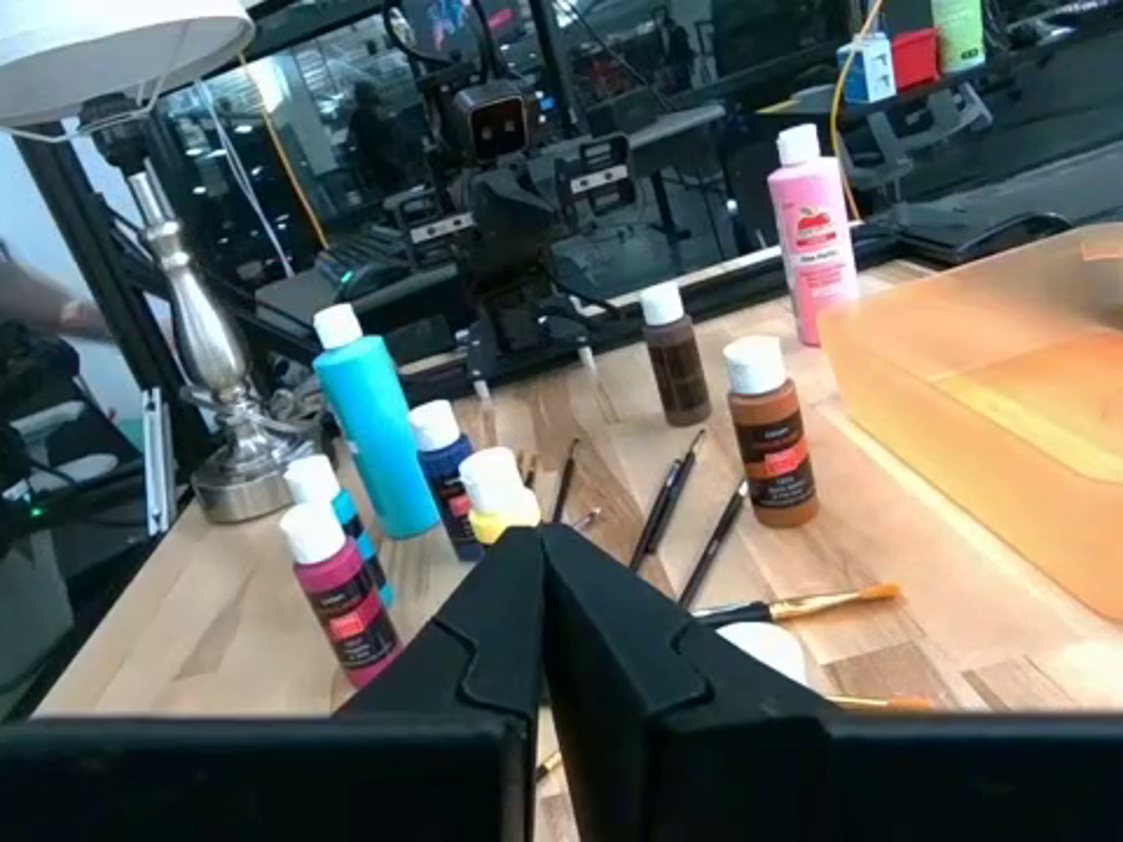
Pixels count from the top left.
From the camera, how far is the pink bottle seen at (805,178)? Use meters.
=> The pink bottle seen at (805,178) is at a depth of 0.546 meters.
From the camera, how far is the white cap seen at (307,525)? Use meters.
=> The white cap seen at (307,525) is at a depth of 0.367 meters.
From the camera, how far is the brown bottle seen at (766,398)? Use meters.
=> The brown bottle seen at (766,398) is at a depth of 0.377 meters.
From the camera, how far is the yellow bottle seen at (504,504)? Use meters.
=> The yellow bottle seen at (504,504) is at a depth of 0.355 meters.
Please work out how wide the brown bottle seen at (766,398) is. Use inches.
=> Measured across, the brown bottle seen at (766,398) comes to 1.3 inches.
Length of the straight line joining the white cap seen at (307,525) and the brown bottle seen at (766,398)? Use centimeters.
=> Straight-line distance, the white cap seen at (307,525) to the brown bottle seen at (766,398): 23.4 centimeters.
